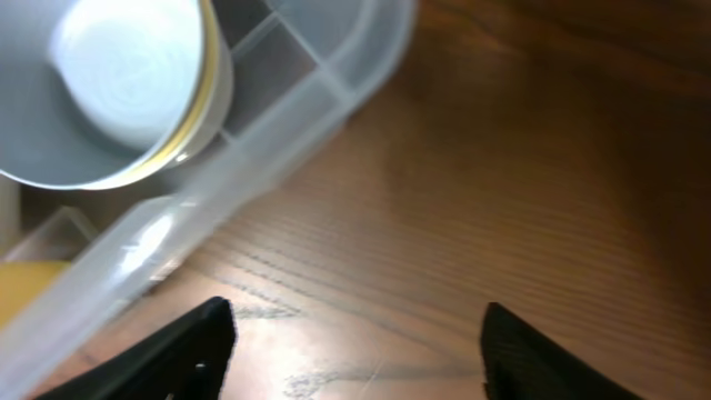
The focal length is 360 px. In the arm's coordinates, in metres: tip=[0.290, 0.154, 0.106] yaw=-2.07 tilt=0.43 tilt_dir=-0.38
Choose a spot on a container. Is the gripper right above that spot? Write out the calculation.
Container: at (317, 49)
Spot straight below the gripper: (363, 256)
Gap right in the picture ≈ -0.027 m
Gap up in the picture ≈ 0.120 m
Picture right, in the arm's axes = (cos(yaw), sin(yaw)) = (cos(-2.07), sin(-2.07)) = (-0.479, -0.878)
Picture up, in the arm's axes = (-sin(yaw), cos(yaw)) = (0.878, -0.479)
Move = gap right × picture right + gap up × picture up = -0.027 × (-0.479, -0.878) + 0.120 × (0.878, -0.479) = (0.118, -0.034) m
Target = tip + move = (0.290, 0.154) + (0.118, -0.034) = (0.408, 0.120) m
Length of the move = √(0.118² + (-0.034)²) = 0.123 m
Lined up (within 0.02 m)? 0.123 ≥ 0.02, so no
